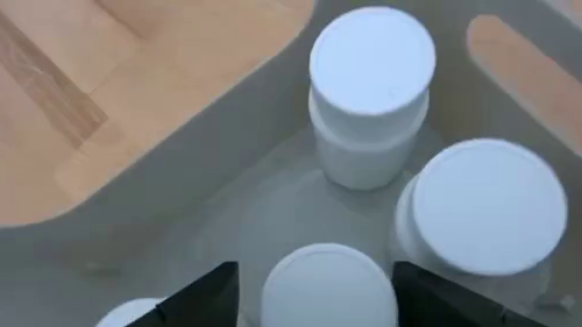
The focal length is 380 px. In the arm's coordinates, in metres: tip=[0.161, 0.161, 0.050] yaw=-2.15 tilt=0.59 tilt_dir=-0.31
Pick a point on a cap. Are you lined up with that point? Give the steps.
Cap: at (328, 315)
Spot straight below the gripper: (314, 274)
Error right in the image ≈ 0.004 m
Error up in the image ≈ -0.010 m
Image right, in the arm's axes = (cos(yaw), sin(yaw)) = (cos(-2.15), sin(-2.15)) = (-0.547, -0.837)
Image up, in the arm's axes = (-sin(yaw), cos(yaw)) = (0.837, -0.547)
Move = error right · image right + error up · image up = 0.004 · (-0.547, -0.837) + (-0.010) · (0.837, -0.547) = (-0.011, 0.002) m
New position = tip + move = (0.161, 0.161) + (-0.011, 0.002) = (0.150, 0.163) m
Distance to move = √((-0.011)² + 0.002²) = 0.011 m
Lined up (within 0.02 m)? 0.011 < 0.02, so yes
